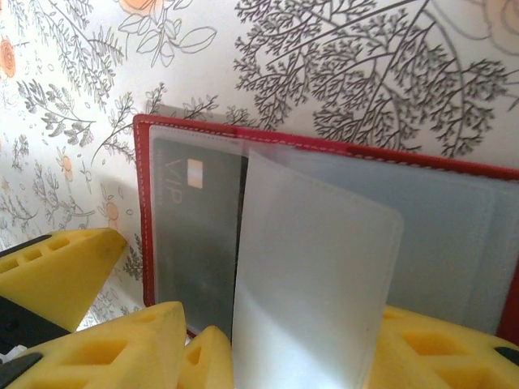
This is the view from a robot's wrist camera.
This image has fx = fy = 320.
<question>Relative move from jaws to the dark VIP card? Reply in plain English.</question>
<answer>Travel 2.6 cm left, 2.3 cm up and 4.6 cm forward.</answer>
